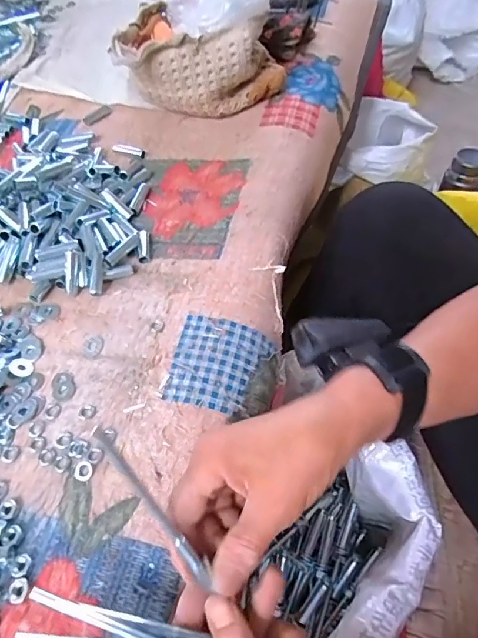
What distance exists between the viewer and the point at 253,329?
16.08 inches

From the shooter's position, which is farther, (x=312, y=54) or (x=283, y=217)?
(x=312, y=54)

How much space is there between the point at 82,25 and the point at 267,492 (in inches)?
35.55

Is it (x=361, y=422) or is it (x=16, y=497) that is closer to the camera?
(x=361, y=422)

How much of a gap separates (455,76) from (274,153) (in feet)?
4.81

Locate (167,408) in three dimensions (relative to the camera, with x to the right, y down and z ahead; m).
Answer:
(-0.057, 0.071, 0.363)

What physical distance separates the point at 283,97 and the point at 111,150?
0.24m

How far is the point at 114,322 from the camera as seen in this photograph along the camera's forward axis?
41.8 centimetres

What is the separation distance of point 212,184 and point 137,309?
0.637 ft

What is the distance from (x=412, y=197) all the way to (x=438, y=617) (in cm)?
42.0

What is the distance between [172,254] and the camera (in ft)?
1.55

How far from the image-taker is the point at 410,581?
1.113 feet

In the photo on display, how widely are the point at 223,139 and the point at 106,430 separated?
1.295ft

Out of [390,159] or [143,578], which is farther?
[390,159]

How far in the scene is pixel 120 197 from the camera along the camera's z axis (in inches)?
20.88

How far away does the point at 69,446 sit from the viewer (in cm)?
35.2

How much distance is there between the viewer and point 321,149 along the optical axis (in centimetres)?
61.0

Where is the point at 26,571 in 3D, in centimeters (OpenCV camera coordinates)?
(-13.9, 16.6, 29.5)

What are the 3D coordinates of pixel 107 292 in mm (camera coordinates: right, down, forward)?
(-129, -25, 444)

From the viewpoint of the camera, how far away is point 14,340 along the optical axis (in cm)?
41.5

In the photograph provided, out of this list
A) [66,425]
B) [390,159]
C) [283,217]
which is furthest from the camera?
[390,159]

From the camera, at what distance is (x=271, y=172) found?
1.722 ft

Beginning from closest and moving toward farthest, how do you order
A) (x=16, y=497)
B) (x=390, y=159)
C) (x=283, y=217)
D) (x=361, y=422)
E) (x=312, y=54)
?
(x=361, y=422) < (x=16, y=497) < (x=283, y=217) < (x=312, y=54) < (x=390, y=159)
